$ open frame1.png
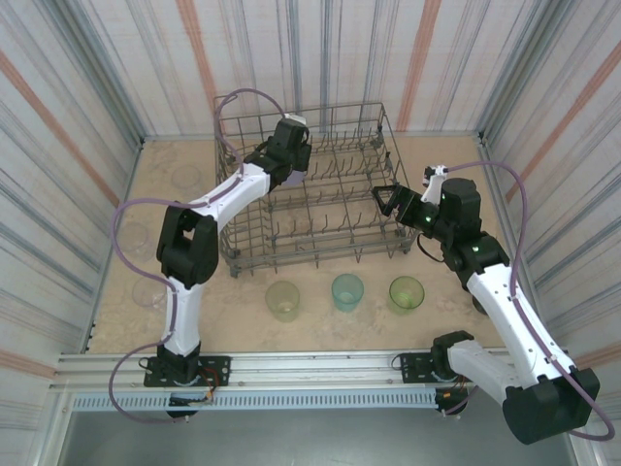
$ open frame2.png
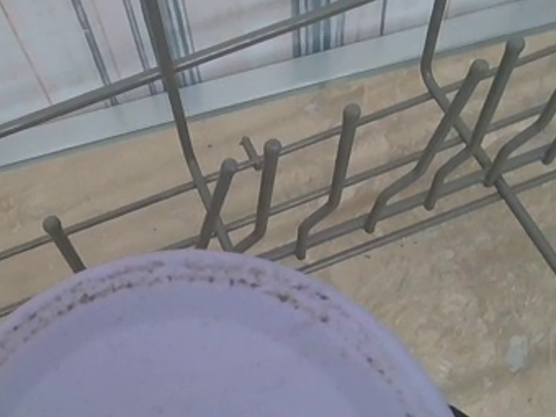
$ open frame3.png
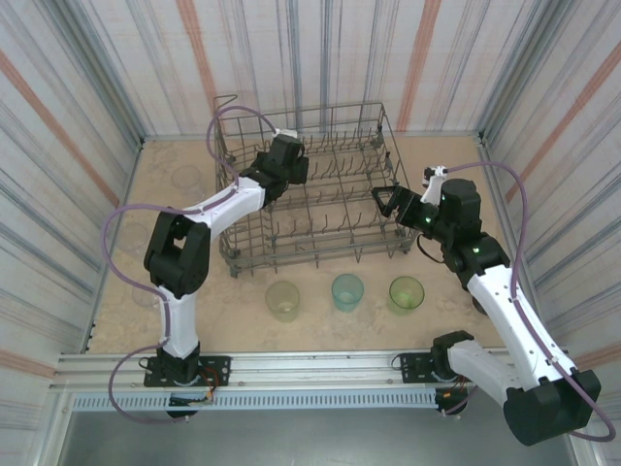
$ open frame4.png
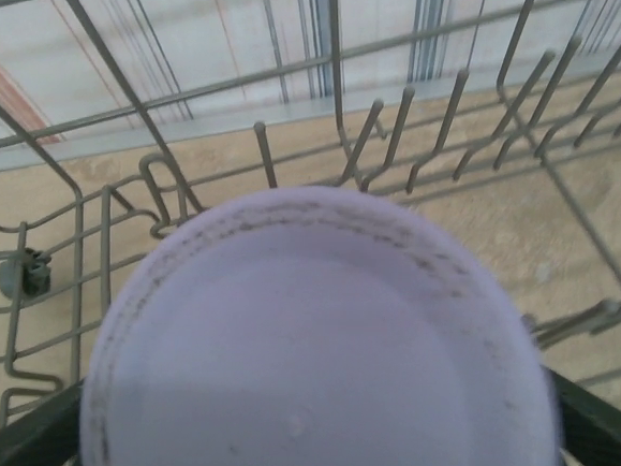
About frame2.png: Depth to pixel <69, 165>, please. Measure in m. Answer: 0.326 metres
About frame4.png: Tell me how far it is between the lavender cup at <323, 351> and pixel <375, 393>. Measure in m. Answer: 0.012 metres
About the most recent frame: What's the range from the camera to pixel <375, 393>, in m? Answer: 0.075 metres
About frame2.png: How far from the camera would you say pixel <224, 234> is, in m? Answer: 0.283 metres
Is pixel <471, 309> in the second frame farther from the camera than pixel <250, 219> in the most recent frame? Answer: yep
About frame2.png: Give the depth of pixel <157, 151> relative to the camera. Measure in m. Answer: 0.330 metres
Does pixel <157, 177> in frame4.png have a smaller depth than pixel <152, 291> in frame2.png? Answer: nope
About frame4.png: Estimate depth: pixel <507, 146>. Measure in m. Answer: 0.285 metres
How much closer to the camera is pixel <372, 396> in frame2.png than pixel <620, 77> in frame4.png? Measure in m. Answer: 0.252 metres
